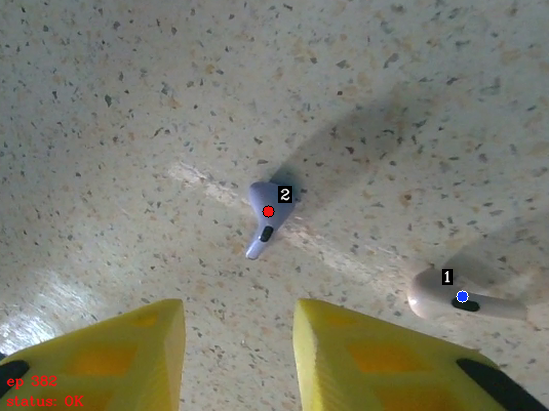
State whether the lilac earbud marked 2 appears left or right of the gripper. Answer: right
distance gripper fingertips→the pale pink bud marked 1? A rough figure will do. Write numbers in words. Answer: three inches
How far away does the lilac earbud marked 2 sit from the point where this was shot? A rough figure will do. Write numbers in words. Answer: five inches
